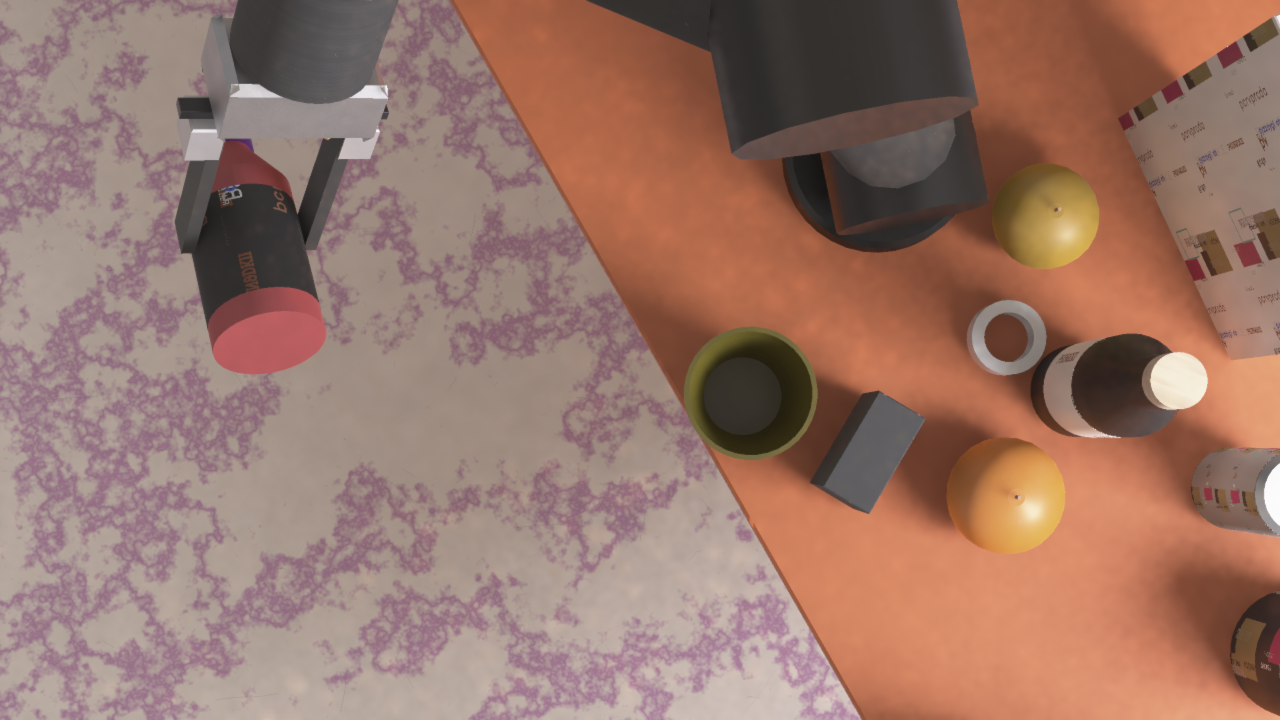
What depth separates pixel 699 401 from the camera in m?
1.187

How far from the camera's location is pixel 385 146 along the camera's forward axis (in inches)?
84.11

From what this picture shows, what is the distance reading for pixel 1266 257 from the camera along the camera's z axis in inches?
42.51

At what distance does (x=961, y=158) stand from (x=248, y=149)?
0.405 m

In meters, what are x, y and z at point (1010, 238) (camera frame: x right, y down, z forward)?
(0.232, -0.076, 1.179)

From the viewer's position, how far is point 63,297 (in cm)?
212.9

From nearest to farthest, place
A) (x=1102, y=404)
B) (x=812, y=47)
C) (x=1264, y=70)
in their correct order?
(x=812, y=47) → (x=1264, y=70) → (x=1102, y=404)

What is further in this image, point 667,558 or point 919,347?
point 667,558

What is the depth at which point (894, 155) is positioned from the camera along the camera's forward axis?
0.930 metres

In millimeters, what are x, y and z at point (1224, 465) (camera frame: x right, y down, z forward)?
(361, 65, 1161)

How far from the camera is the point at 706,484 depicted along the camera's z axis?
6.962 feet

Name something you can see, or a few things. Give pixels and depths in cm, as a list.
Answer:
- cup (750,393): 121.6 cm
- box (867,450): 113.3 cm

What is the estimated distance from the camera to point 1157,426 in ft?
3.518

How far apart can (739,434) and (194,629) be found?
1092 millimetres

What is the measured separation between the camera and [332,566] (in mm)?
2117

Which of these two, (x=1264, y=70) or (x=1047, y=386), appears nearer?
(x=1264, y=70)

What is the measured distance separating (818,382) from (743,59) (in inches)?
22.37

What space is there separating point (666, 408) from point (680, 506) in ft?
0.366
